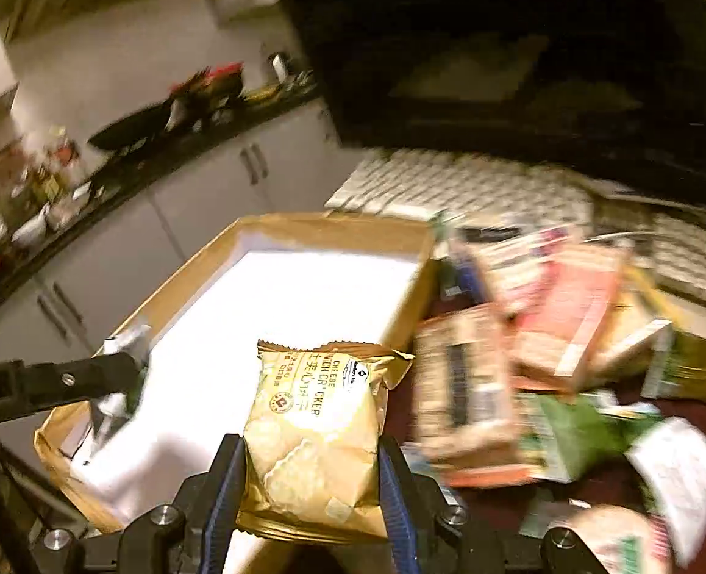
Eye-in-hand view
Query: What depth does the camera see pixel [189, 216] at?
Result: ~98.8 cm
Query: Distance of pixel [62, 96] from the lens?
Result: ~89.8 cm
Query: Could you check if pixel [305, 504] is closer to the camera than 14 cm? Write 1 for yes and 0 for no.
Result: 1
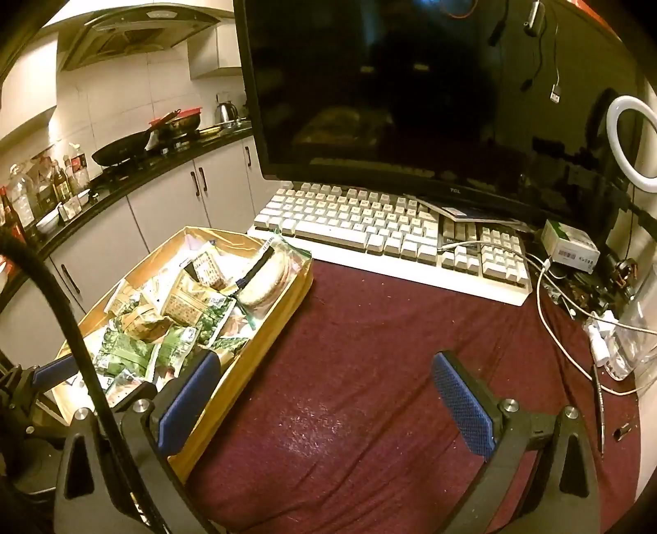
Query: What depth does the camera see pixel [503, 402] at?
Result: ~6.4 cm
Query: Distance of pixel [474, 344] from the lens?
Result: ~22.5 cm
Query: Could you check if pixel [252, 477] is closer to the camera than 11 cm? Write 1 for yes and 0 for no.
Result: 0
